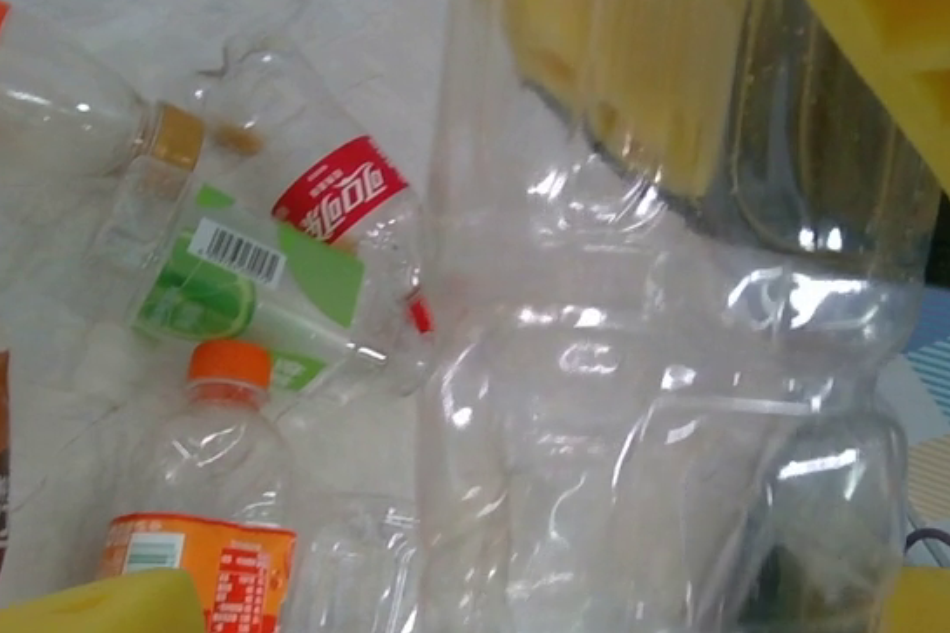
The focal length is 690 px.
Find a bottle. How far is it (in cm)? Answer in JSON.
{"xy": [206, 492], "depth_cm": 23.1}
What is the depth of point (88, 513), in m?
0.248
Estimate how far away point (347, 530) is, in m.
0.307
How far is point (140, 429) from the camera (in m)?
0.269
